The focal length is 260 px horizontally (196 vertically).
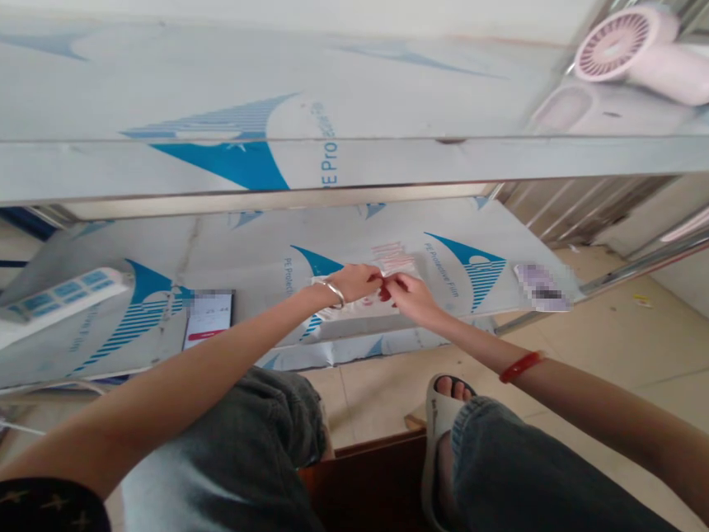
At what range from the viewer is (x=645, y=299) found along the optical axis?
111.4 cm

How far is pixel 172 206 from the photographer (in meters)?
0.721

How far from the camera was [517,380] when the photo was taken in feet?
0.886

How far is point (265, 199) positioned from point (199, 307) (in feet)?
1.465

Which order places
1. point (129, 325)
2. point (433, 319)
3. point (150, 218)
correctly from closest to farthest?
point (433, 319)
point (129, 325)
point (150, 218)

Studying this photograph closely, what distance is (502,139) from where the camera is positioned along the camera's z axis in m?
0.134

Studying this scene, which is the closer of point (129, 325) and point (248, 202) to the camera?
point (129, 325)

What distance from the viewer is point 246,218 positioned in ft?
2.349

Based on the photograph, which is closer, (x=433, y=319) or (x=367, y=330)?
(x=433, y=319)

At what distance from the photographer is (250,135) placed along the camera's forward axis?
0.388ft

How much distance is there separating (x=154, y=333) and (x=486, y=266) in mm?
698

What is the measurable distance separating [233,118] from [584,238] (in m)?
1.890

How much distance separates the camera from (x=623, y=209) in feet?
3.865

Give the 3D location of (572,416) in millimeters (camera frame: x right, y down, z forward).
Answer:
(204, 187, 242)

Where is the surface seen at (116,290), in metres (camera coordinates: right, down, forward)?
(-0.458, 0.061, 0.537)

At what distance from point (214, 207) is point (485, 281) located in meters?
0.738

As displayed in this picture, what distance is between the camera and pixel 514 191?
0.824m

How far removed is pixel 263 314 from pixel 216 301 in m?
0.331

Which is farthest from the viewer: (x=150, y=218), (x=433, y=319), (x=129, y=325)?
(x=150, y=218)

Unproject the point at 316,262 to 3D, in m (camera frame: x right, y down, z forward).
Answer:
(-0.089, -0.013, 0.628)

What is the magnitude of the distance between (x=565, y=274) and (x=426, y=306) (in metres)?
0.462

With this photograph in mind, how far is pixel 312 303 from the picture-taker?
0.986ft
